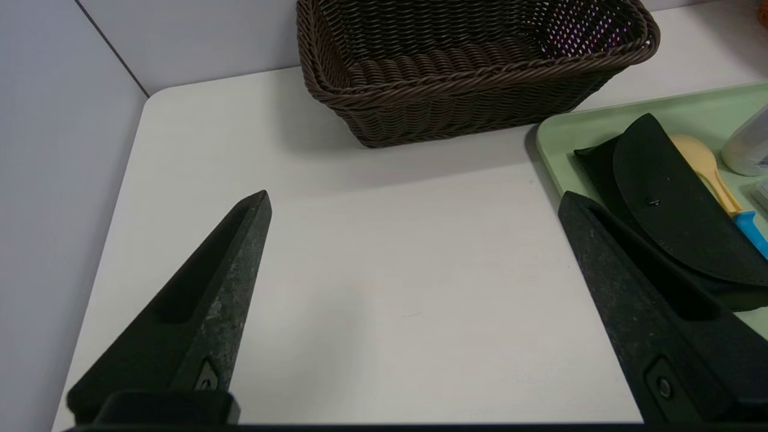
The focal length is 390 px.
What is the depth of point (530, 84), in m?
0.315
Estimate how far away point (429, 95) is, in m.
0.299
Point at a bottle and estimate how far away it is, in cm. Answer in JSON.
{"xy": [745, 150], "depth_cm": 32.1}
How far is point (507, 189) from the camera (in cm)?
36.0
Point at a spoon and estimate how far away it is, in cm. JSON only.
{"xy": [697, 153], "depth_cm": 33.8}
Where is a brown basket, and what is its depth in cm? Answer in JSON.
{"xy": [401, 62], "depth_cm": 45.2}
